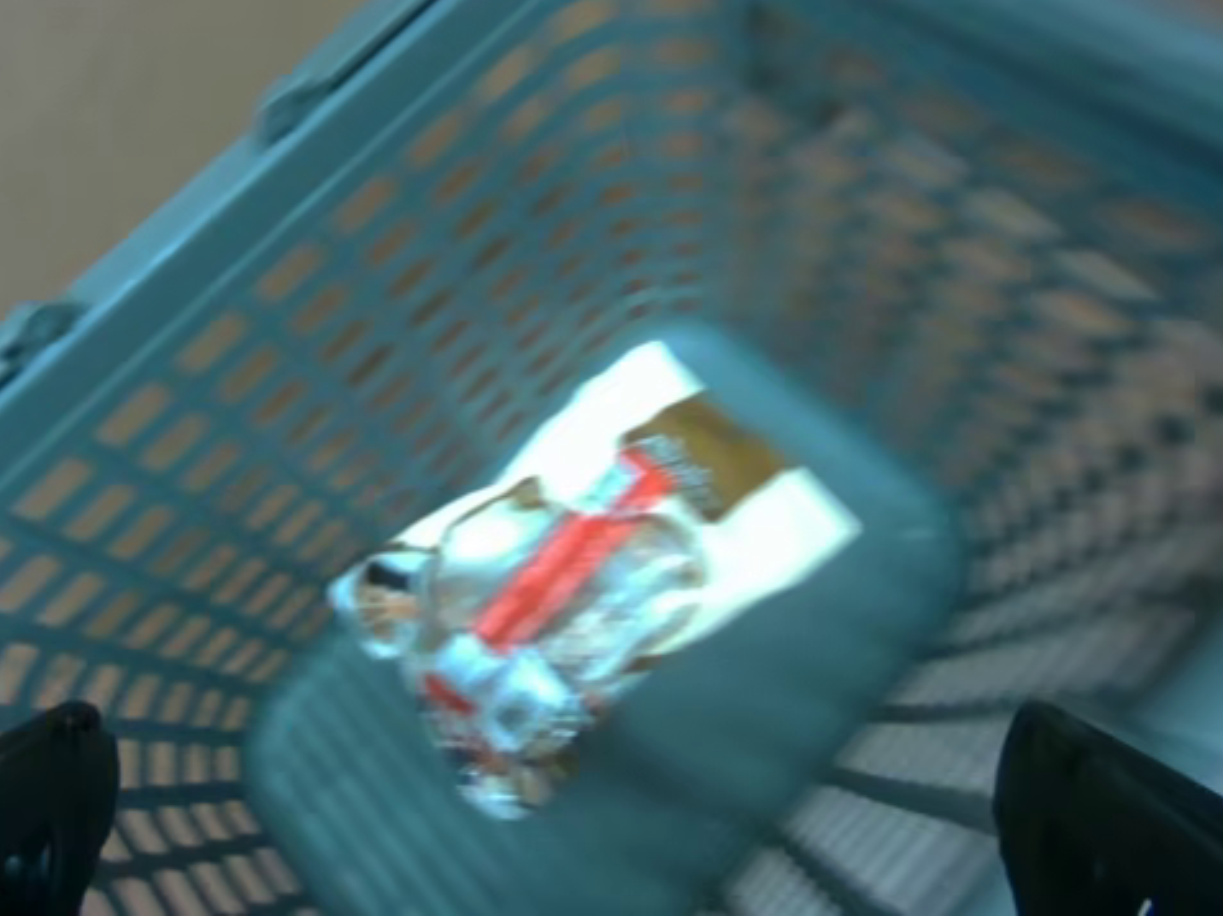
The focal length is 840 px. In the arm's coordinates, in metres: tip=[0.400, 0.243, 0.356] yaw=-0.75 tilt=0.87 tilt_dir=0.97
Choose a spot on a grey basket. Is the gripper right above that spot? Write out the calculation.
Grey basket: at (962, 214)
Where the gripper would land: (658, 798)
Offset right in the picture ≈ 0.122 m
Offset up in the picture ≈ 0.186 m
Picture right, in the arm's axes = (cos(yaw), sin(yaw)) = (cos(-0.75), sin(-0.75)) = (0.732, -0.682)
Picture up, in the arm's axes = (-sin(yaw), cos(yaw)) = (0.682, 0.732)
Move = offset right · picture right + offset up · picture up = 0.122 · (0.732, -0.682) + 0.186 · (0.682, 0.732) = (0.216, 0.053) m
New position = tip + move = (0.400, 0.243) + (0.216, 0.053) = (0.616, 0.296) m
Distance to move = √(0.216² + 0.053²) = 0.222 m
Lined up (within 0.02 m)? 0.222 ≥ 0.02, so no
